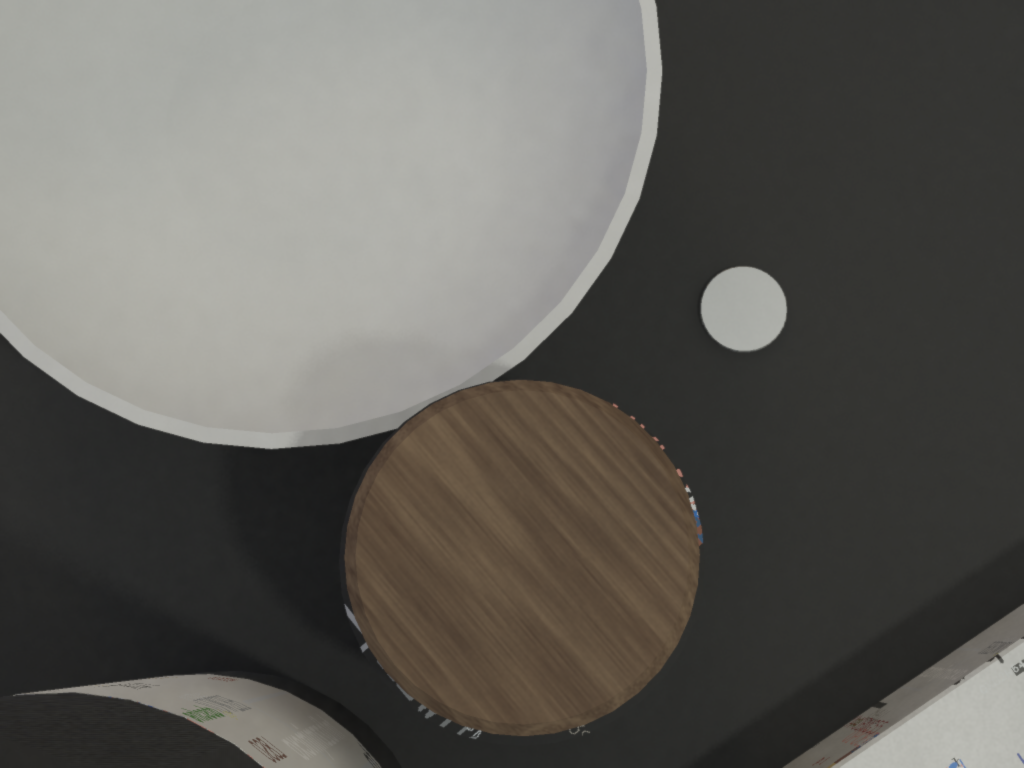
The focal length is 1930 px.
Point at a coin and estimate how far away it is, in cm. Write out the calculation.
Location: (743, 309)
Opposite edges: (700, 309), (786, 309)
Apparent size = 786 - 700 = 86 px
Actual size ≈ 1.9 cm
Depth = focal length · actual size / apparent size = 1930 · 1.9 / 86 = 42.6 cm
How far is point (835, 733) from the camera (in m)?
0.409
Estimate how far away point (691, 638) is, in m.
0.415
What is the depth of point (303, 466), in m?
0.420
